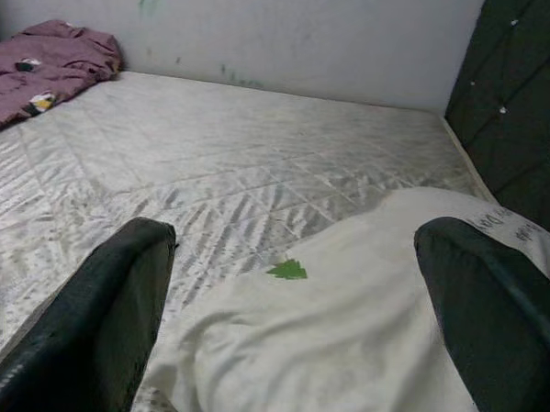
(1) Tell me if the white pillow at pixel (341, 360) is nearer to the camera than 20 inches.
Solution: yep
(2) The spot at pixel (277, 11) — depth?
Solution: ~51.4 inches
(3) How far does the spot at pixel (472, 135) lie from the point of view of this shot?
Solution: ~42.1 inches
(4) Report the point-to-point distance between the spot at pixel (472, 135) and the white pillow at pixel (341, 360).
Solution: ~37.4 inches
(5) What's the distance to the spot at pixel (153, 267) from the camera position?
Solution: ~3.3 inches
